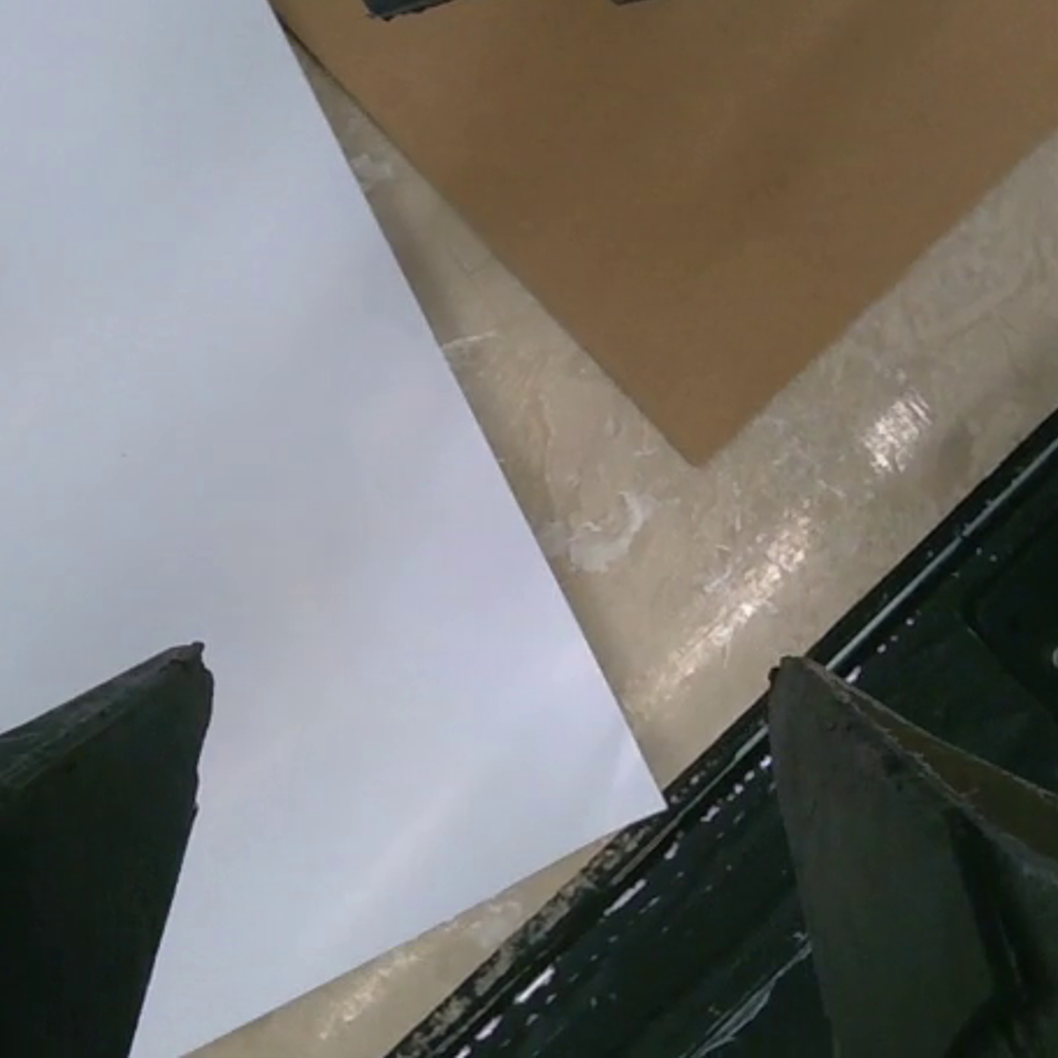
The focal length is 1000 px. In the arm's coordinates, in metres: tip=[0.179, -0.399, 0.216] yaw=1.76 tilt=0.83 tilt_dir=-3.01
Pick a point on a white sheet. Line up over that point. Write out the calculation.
White sheet: at (5, 409)
Where the gripper would land: (473, 574)
Gap right in the picture ≈ -0.155 m
Gap up in the picture ≈ 0.054 m
Picture right, in the arm's axes = (cos(yaw), sin(yaw)) = (cos(1.76), sin(1.76)) = (-0.188, 0.982)
Picture up, in the arm's axes = (-sin(yaw), cos(yaw)) = (-0.982, -0.188)
Move = gap right × picture right + gap up × picture up = -0.155 × (-0.188, 0.982) + 0.054 × (-0.982, -0.188) = (-0.024, -0.162) m
Goal = tip + move = (0.179, -0.399) + (-0.024, -0.162) = (0.155, -0.561) m
Length of the move = √((-0.024)² + (-0.162)²) = 0.164 m
Lined up already (within 0.02 m)? 0.164 ≥ 0.02, so no
